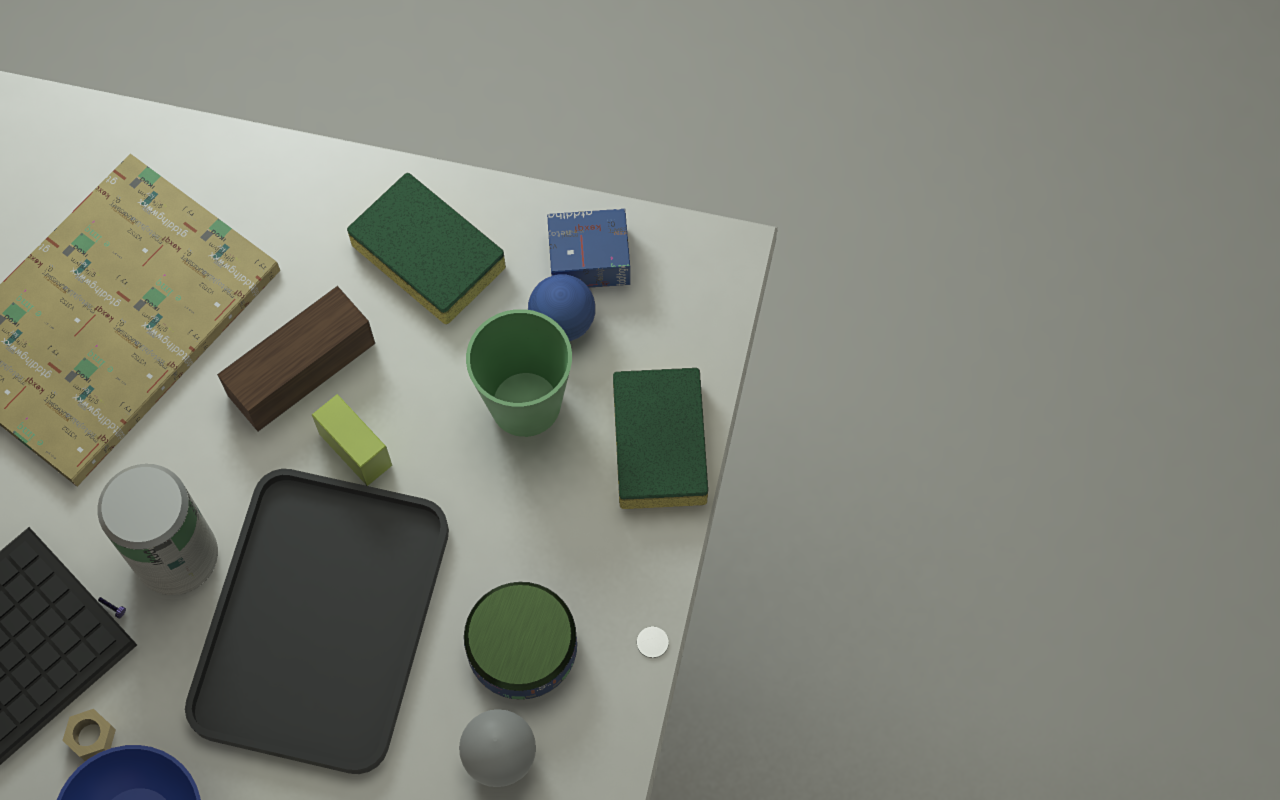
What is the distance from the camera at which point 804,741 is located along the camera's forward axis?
217.7 centimetres

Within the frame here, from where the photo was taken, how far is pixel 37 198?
172.4 centimetres

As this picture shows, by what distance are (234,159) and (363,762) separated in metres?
0.537

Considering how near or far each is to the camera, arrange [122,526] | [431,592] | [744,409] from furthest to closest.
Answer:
[744,409] → [431,592] → [122,526]

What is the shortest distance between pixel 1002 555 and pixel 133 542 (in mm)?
1092

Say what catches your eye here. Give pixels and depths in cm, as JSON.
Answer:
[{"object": "coin", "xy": [652, 642], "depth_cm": 157.4}, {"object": "nut", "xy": [79, 725], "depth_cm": 154.1}]

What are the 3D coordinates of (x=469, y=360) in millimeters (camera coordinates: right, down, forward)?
(-130, -30, 1564)

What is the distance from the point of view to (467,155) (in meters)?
2.448

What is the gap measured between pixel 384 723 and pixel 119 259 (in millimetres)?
450

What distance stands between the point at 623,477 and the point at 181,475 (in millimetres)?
353

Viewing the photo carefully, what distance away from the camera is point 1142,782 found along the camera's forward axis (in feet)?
7.087

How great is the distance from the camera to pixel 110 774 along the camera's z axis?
1.522m

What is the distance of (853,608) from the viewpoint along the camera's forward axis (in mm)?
2233

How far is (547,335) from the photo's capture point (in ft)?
5.236

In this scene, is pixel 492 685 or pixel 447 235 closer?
pixel 492 685

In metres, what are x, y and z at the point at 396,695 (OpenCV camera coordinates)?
(-0.184, 0.223, 1.545)

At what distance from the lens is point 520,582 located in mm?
1561

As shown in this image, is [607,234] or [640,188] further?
[640,188]
